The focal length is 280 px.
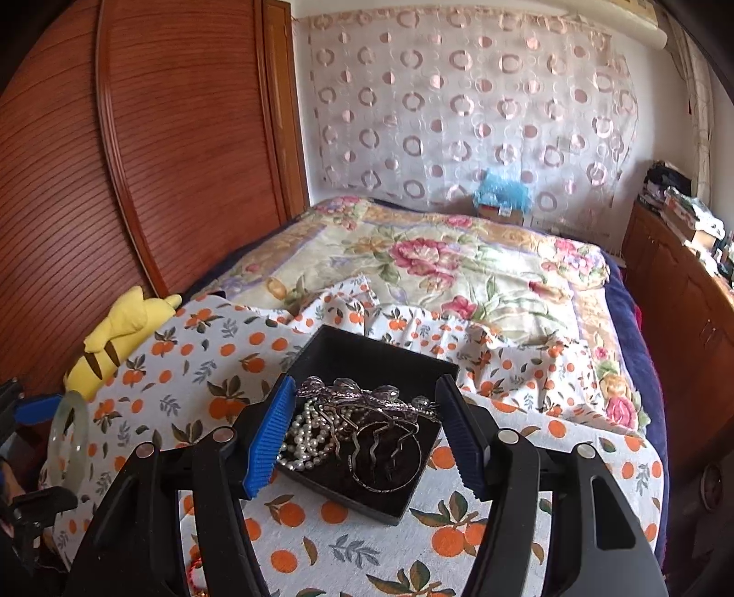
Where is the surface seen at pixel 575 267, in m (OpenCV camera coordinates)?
(0.849, -0.169, 0.901)

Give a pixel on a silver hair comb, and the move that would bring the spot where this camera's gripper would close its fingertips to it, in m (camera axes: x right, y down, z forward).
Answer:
(339, 391), offset (-0.013, -0.001, -0.008)

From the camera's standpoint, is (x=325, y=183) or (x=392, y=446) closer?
(x=392, y=446)

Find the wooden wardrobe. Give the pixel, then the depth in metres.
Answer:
[160,161], 0.622 metres

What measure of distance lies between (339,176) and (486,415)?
7.339ft

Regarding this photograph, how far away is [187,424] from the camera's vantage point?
0.24m

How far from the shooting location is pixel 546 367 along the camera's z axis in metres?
0.49

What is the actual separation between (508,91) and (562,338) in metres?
1.59

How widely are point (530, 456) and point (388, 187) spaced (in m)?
2.11

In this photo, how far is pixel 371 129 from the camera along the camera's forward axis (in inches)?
66.80

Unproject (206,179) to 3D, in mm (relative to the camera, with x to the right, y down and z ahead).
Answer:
(-571, -467, 821)

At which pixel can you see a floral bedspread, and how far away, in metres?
(458, 267), 0.938 metres

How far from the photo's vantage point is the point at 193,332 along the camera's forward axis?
34.3cm

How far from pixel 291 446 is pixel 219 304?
264 millimetres

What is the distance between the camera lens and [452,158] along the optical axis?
1632 millimetres

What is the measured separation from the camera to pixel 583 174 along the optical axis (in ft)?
4.08

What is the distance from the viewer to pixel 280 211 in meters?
1.26

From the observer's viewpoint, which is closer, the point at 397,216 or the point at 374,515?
the point at 374,515

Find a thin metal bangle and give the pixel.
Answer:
[390, 485]

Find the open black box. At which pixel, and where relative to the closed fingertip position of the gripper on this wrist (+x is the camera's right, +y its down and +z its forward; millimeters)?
[321, 340], offset (-41, -9, 124)

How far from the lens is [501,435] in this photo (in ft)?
0.24
